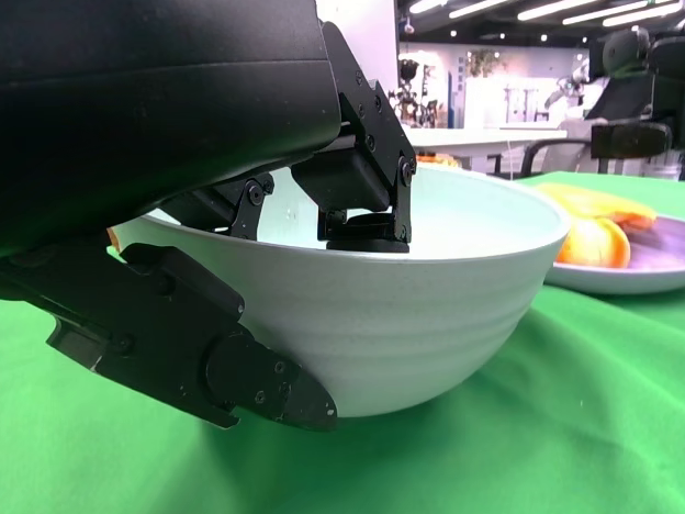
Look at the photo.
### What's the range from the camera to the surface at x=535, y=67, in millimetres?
Approx. 4859 millimetres

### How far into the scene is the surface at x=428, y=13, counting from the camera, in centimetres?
Approx. 509.3 centimetres

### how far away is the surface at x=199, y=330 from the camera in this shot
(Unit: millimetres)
Approx. 102 millimetres

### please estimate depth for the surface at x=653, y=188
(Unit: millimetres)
Approx. 655 millimetres

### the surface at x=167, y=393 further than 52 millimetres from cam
Yes

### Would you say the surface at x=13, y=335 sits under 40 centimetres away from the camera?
Yes

